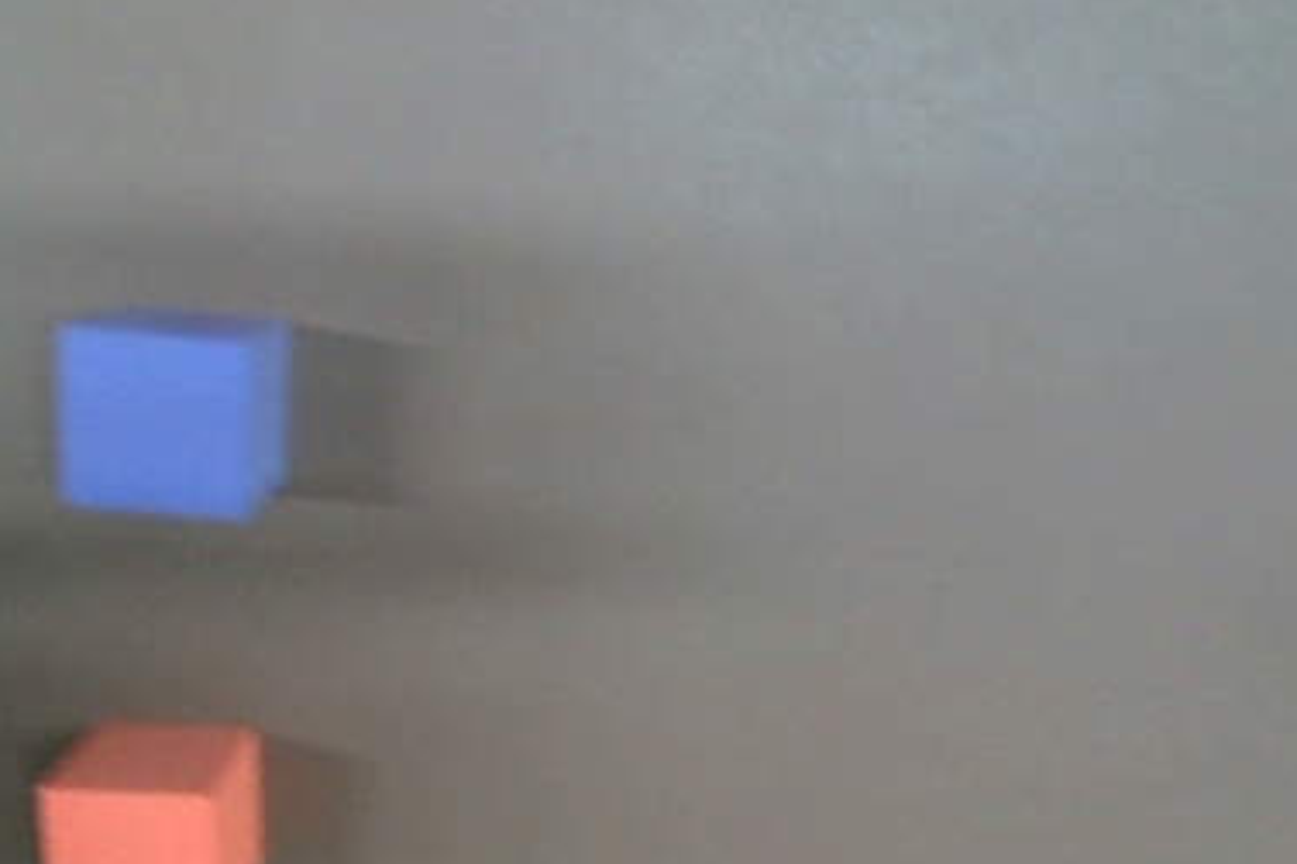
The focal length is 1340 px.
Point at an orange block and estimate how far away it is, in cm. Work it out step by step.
Location: (153, 807)
Edges: (39, 833), (263, 833)
Apparent size = 263 - 39 = 224 px
Actual size ≈ 8.3 cm
Depth = focal length · actual size / apparent size = 1340 · 8.3 / 224 = 49.7 cm
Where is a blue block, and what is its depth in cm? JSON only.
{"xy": [166, 394], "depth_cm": 43.2}
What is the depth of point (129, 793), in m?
0.48
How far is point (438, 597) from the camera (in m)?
0.52
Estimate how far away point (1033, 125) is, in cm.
46.2
